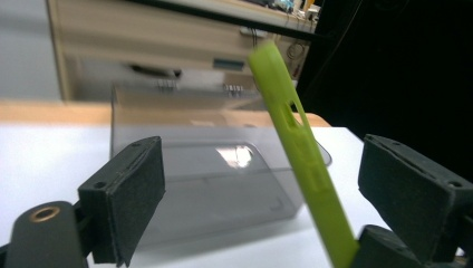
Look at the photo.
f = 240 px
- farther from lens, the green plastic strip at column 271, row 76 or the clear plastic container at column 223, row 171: The clear plastic container
